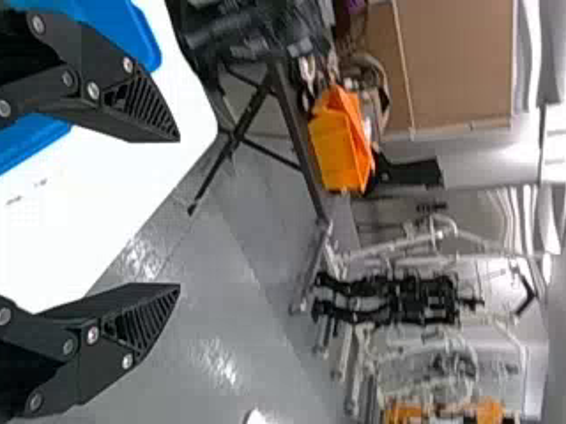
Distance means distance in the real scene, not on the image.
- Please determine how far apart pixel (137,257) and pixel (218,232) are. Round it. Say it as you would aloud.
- fifty-nine centimetres
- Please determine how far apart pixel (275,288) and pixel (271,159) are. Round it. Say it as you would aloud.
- ninety-four centimetres
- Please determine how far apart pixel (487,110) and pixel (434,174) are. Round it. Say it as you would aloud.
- one hundred eighty-seven centimetres
